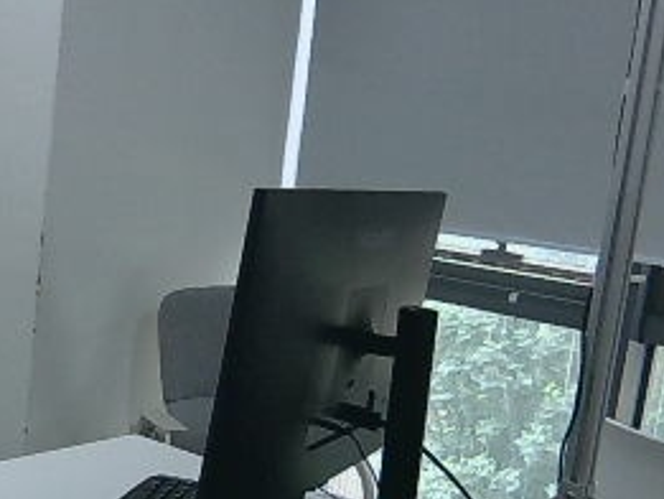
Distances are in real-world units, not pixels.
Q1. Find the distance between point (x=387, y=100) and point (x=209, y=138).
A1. approx. 0.5m

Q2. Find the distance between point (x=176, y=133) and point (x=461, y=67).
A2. approx. 0.7m

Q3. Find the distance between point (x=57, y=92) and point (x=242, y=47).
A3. approx. 0.6m

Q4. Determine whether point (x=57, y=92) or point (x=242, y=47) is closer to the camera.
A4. point (x=57, y=92)

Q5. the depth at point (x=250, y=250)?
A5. approx. 1.0m

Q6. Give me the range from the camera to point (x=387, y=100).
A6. approx. 3.0m

